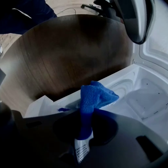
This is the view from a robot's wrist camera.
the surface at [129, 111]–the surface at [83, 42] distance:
44.6 cm
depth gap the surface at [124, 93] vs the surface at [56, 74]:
6.6 cm
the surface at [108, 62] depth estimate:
13.8 cm
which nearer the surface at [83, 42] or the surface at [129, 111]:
The surface at [83, 42]
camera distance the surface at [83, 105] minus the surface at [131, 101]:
-14.7 cm
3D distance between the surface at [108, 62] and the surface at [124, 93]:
16.2 cm
